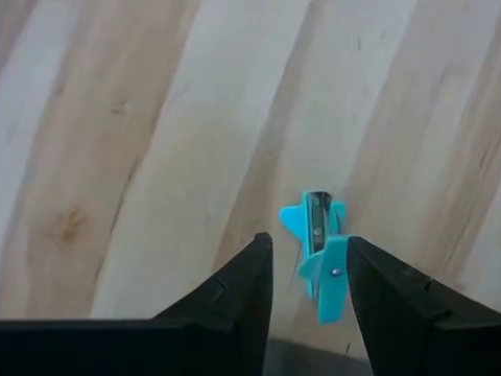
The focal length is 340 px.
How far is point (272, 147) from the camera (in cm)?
15.4
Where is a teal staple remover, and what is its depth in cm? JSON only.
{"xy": [313, 219], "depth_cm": 14.8}
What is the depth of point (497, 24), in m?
0.17
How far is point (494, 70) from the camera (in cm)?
16.8
